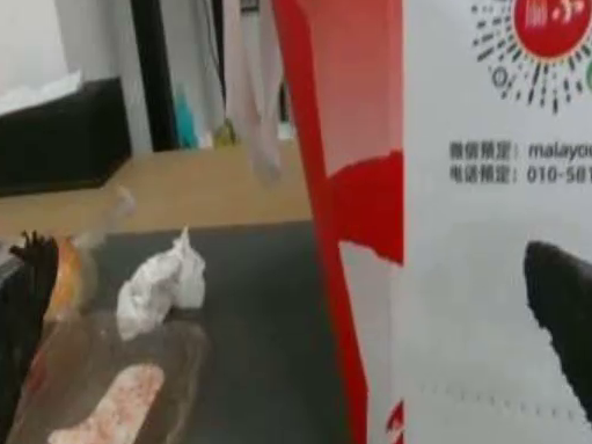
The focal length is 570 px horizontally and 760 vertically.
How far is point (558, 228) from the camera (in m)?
0.18
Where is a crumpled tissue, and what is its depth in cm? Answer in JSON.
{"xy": [161, 288], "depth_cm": 48.7}
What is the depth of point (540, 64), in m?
0.18
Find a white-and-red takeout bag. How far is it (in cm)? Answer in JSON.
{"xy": [571, 189], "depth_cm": 18.0}
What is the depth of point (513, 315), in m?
0.20
